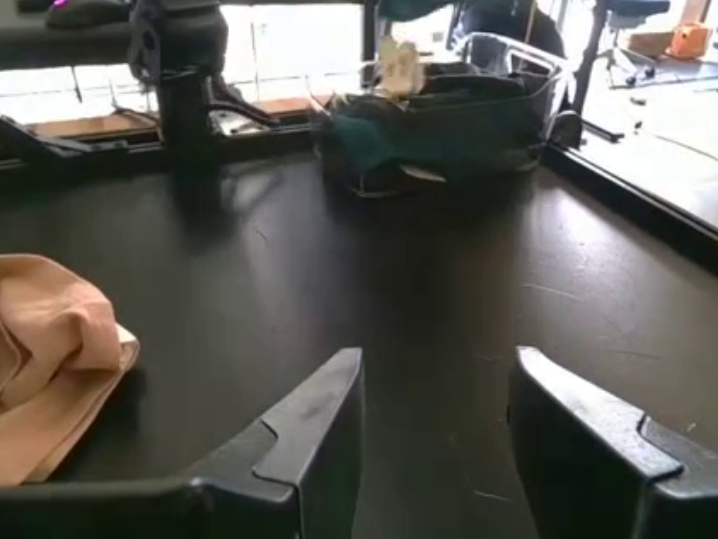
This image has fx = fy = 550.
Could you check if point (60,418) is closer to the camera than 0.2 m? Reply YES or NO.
NO.
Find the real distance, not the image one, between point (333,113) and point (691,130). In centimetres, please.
329.1 cm.
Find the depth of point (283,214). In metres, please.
0.510 m.
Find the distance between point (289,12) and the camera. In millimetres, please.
971 mm.
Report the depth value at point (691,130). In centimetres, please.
311.4 cm.
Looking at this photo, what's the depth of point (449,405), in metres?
0.320 m.
